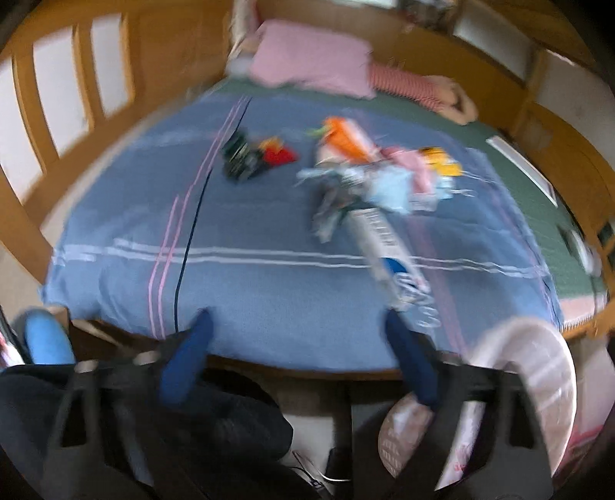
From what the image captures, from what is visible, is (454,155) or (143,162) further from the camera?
(454,155)

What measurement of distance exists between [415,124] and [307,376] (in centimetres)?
82.8

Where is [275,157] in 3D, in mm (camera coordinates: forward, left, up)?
(370, 38, 148)

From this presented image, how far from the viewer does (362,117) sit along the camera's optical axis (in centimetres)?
61.0

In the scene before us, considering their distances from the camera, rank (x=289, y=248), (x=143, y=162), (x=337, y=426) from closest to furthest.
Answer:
(x=289, y=248) < (x=143, y=162) < (x=337, y=426)

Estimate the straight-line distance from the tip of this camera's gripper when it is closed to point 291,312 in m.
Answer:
0.118

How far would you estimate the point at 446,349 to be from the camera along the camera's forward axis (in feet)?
0.735

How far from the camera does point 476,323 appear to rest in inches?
9.68

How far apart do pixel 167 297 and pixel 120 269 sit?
0.083 metres

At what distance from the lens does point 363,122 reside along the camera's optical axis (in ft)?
1.911

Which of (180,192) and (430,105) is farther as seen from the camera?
(430,105)

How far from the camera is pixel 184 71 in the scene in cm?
52.9

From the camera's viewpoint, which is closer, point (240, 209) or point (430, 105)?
point (240, 209)

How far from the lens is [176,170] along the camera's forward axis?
1.193ft

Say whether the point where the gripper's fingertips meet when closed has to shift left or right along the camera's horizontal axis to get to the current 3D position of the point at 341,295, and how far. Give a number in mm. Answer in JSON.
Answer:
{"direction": "right", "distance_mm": 49}

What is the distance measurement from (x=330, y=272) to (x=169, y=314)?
0.631 feet

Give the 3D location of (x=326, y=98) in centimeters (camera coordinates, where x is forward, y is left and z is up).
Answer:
(68.9, -9.8, 50.8)

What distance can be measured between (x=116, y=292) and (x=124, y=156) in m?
0.348

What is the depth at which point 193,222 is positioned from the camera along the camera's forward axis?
0.297 m

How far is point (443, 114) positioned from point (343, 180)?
3.262 ft

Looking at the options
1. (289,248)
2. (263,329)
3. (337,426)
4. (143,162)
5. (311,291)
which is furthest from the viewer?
(337,426)

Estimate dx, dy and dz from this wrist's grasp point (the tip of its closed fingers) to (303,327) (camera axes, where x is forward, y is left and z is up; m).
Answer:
(0.106, -0.006, -0.048)

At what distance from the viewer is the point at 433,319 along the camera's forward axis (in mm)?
248

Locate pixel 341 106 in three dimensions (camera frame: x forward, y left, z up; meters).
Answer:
(0.649, -0.136, 0.449)

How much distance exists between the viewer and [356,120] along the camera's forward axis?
58.1 centimetres

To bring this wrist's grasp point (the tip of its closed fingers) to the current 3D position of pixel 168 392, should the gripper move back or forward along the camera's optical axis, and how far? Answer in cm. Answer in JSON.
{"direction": "back", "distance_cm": 7.4}

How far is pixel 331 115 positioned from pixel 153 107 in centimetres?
49.1
